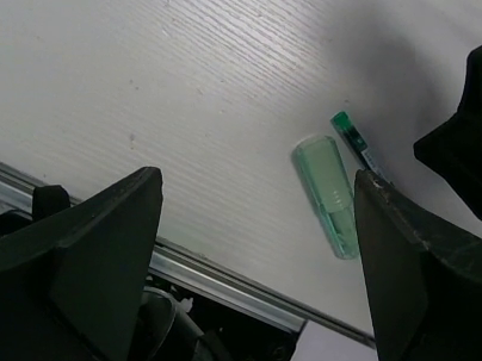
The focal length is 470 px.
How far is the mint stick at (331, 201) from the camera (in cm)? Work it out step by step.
Actual size ≈ 8.7 cm
Edges: (309, 137), (351, 259)
Size in the image = √((351 − 309)² + (259 − 137)²) = 129 px
Depth = focal length × actual size ÷ size in the image = 470 × 8.7 ÷ 129 = 31.7 cm
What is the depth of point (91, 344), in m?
0.095
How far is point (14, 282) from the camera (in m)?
0.068
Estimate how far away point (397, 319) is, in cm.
9.6
